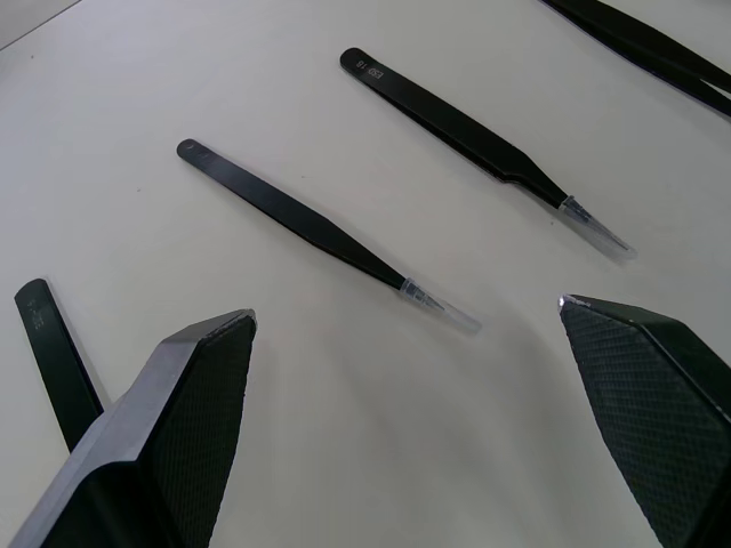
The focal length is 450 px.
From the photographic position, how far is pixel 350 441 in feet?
0.367

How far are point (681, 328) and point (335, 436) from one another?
78 mm

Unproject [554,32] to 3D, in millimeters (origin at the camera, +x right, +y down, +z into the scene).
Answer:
(66, -83, 155)

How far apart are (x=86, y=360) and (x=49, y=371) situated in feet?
0.043

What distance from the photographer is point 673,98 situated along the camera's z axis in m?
0.138

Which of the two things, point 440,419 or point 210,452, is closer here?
point 210,452

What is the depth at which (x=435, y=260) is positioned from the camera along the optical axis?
0.426 ft

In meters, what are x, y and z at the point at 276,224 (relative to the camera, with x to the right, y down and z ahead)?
(-0.028, -0.015, 0.144)

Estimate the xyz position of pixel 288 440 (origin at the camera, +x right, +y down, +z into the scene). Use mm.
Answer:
(-19, 42, 111)

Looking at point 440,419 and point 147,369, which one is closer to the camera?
point 147,369

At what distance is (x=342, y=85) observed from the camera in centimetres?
16.2

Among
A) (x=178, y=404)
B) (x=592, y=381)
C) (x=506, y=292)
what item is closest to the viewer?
(x=178, y=404)

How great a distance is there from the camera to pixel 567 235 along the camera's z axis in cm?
12.6

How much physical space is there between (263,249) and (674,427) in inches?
4.41

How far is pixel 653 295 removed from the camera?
0.115 meters

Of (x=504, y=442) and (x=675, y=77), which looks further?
(x=675, y=77)

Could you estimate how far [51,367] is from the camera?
13.8 cm

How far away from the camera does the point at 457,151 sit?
14.7 centimetres

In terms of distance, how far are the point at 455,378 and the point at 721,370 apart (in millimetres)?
60

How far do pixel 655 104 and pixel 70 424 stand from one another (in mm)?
201

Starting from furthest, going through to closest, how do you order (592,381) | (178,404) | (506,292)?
(506,292)
(592,381)
(178,404)

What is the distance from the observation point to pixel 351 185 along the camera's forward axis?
0.474 feet
